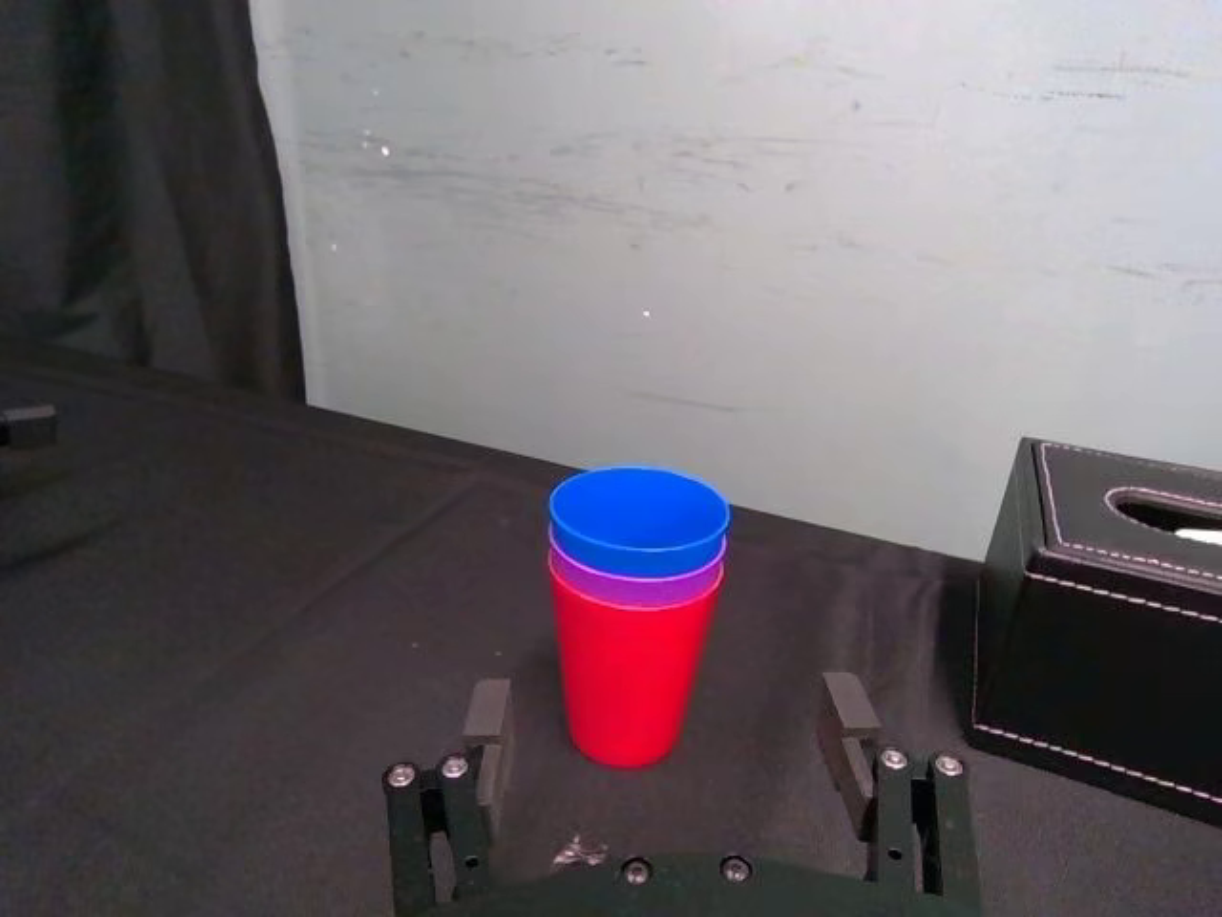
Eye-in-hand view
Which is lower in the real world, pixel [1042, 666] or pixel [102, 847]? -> pixel [102, 847]
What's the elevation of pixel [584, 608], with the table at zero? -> about 7.1 centimetres
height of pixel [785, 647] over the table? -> about 0.0 centimetres
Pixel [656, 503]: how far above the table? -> about 9.1 centimetres
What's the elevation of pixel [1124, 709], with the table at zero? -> about 4.0 centimetres
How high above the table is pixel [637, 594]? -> about 8.4 centimetres
